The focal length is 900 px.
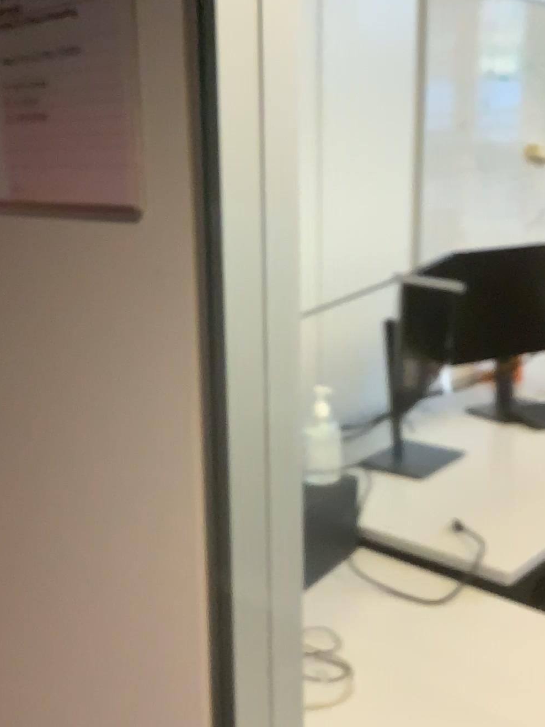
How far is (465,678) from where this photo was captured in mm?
1418

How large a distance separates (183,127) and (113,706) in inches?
21.4

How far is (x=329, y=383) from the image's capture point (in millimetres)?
2462

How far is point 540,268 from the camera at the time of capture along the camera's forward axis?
210cm

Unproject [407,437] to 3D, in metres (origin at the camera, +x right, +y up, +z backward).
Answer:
(0.38, -0.21, -2.50)

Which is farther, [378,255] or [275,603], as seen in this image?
[378,255]

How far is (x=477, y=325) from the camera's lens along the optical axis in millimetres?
2260

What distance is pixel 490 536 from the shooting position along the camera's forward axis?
1.86 metres

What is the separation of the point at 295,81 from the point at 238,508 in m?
0.34

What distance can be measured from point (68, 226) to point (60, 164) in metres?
0.05

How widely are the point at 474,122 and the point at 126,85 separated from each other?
1.60 m

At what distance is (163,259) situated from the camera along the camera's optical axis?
68 cm

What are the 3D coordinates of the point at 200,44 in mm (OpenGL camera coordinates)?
(-50, 224, -630)

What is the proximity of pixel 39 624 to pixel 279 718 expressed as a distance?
29 centimetres

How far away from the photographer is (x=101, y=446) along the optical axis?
31.2 inches

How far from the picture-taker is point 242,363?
0.69m

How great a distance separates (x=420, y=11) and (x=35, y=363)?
5.64ft

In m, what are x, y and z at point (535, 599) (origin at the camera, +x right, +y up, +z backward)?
(0.60, -0.53, -2.03)

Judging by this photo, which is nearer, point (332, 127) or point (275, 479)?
point (275, 479)

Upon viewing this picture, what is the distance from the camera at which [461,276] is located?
2.28m
